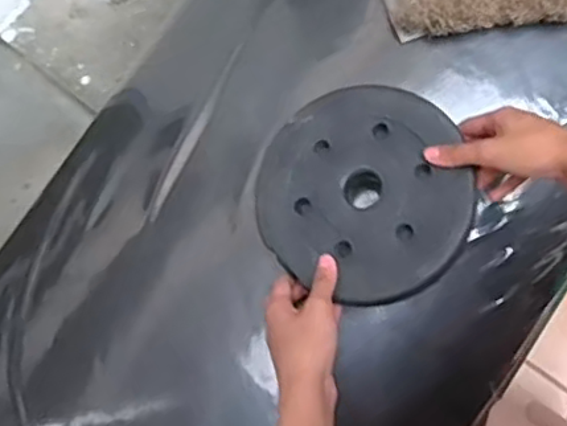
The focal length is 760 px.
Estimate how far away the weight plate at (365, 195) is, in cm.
59.3
